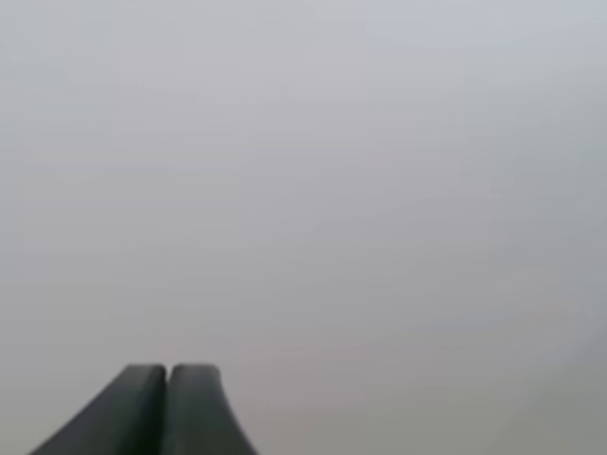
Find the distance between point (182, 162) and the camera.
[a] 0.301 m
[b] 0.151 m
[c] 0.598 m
c
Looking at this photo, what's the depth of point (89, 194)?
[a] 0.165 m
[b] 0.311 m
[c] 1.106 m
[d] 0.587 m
d
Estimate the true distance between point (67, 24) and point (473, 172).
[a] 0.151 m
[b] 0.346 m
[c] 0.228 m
b
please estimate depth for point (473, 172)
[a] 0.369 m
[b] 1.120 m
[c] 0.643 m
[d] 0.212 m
c
